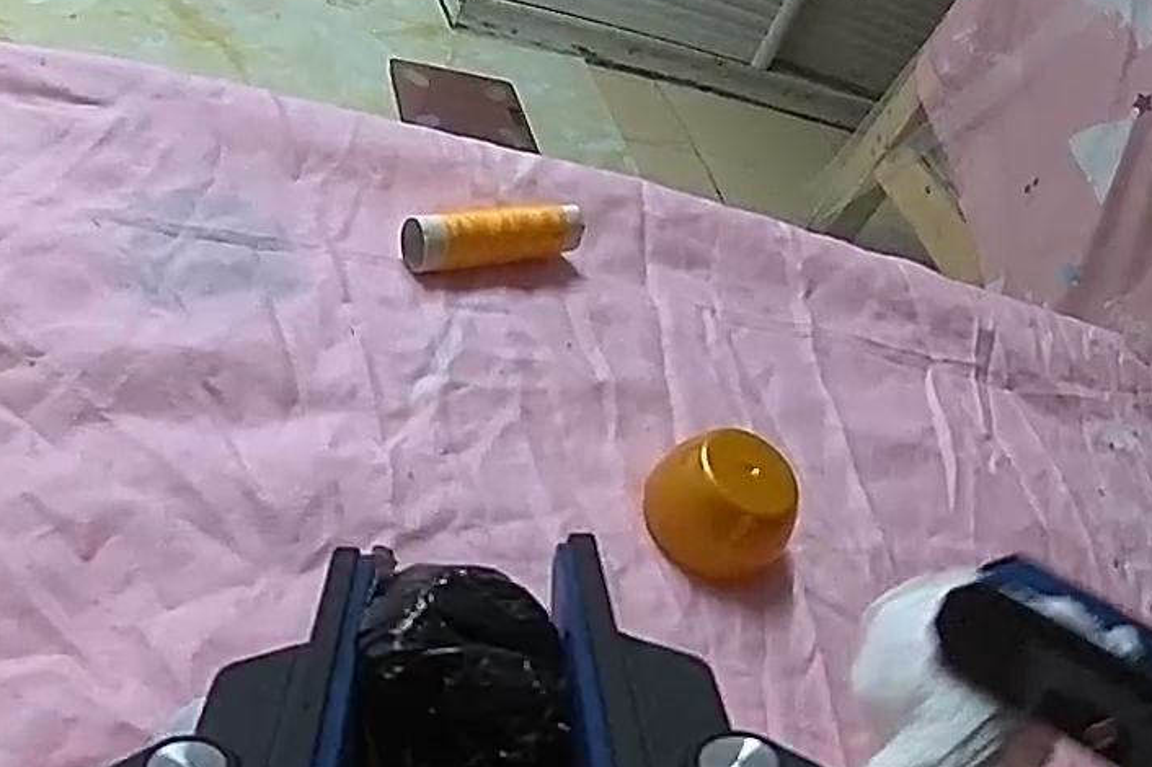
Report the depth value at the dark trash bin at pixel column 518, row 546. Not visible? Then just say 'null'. null
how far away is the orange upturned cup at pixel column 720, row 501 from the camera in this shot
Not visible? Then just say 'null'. 240 mm
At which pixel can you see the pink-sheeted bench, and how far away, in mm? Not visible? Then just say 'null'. column 64, row 395, 217 mm
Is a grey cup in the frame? nope
